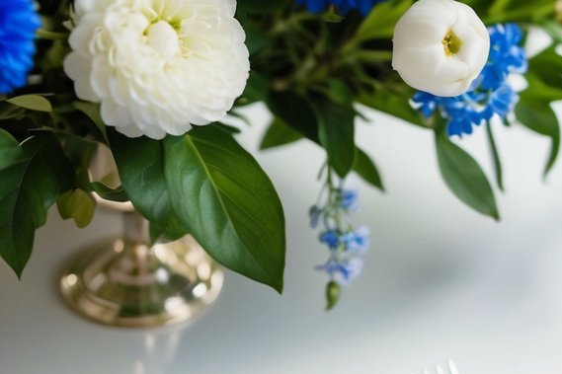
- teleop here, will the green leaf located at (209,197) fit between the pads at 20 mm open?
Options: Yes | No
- No
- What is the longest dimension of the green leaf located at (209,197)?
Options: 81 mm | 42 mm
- 81 mm
